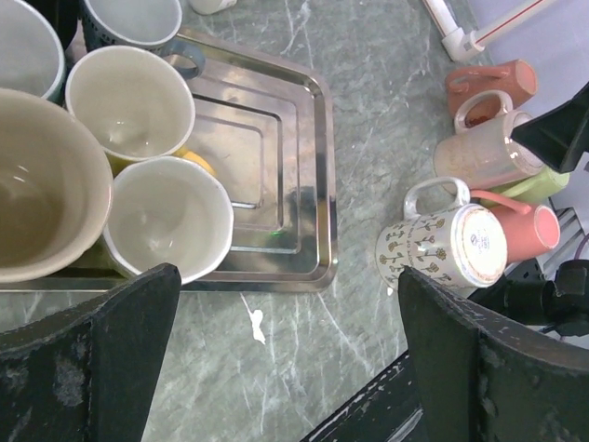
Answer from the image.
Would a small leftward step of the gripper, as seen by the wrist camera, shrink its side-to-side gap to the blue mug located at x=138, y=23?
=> Yes.
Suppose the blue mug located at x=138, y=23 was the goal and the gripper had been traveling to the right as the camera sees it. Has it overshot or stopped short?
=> Overshot.
